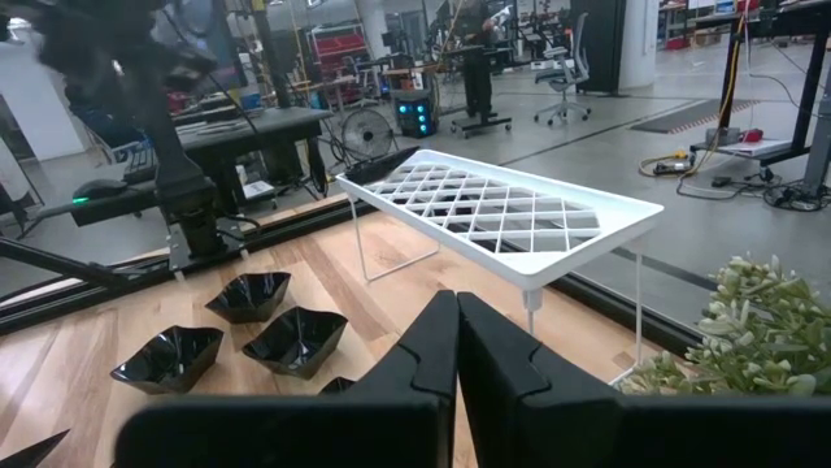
If I pad the canvas so the plant ends up centred, which side needs the extra padding, left or right? -> Right.
If grasping right here misses the plant, was the gripper too far to the left or right in the camera view? -> Left.
